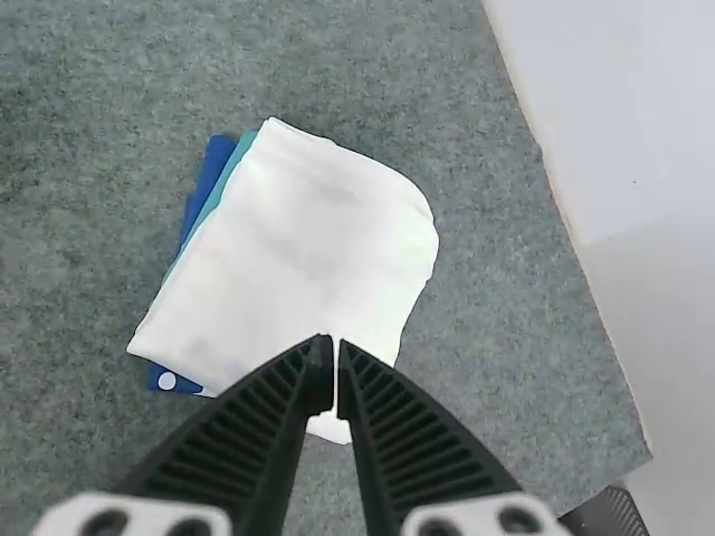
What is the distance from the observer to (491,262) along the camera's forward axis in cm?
41.8

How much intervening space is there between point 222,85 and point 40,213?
14.9 centimetres

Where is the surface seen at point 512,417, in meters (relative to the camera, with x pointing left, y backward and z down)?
(-0.123, -0.394, 0.119)

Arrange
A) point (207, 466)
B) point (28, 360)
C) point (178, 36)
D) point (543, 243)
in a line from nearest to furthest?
point (207, 466)
point (28, 360)
point (178, 36)
point (543, 243)

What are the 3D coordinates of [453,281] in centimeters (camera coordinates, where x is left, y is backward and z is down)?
(-7.9, -40.1, 1.4)

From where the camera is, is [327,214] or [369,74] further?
[369,74]

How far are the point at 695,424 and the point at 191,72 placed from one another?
467mm

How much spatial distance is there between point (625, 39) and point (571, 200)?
0.13 metres

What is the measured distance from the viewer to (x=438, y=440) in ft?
0.30

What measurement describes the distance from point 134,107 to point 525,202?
319 millimetres

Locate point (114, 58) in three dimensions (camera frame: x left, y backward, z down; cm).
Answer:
(16.0, -34.2, -13.8)

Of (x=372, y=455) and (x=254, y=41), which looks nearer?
(x=372, y=455)

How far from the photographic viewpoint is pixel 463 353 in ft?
1.28

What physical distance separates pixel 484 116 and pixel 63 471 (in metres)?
0.41

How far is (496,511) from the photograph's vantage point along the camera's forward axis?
7.2 centimetres

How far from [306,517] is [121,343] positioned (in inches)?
6.27

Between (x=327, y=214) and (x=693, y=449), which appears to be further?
(x=693, y=449)

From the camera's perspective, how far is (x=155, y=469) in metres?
0.08

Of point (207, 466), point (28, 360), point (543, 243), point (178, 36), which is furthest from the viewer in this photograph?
point (543, 243)

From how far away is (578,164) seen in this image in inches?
17.43

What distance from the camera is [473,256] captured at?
413mm

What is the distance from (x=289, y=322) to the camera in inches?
11.48

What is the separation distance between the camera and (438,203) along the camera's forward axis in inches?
16.22
